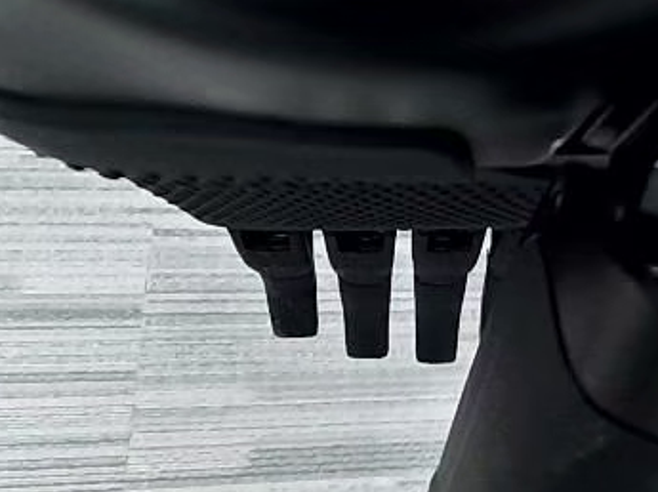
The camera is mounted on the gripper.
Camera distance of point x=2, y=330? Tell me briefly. Relative to the camera, point x=2, y=330 sits at a depth of 622 millimetres.
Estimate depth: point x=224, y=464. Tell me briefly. Point x=224, y=464 has a depth from the camera of 531 millimetres.
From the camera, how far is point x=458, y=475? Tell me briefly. From the viewpoint of this photo, point x=458, y=475 is 72 millimetres away.
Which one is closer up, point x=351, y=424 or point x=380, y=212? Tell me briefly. Checking point x=351, y=424 against point x=380, y=212, the one with less depth is point x=380, y=212.
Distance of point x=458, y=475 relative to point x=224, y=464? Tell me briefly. The real-world distance between point x=224, y=464 and point x=458, y=475 is approximately 503 millimetres.
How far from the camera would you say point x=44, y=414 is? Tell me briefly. The depth of point x=44, y=414 is 568 millimetres.
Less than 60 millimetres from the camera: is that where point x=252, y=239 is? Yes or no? No.
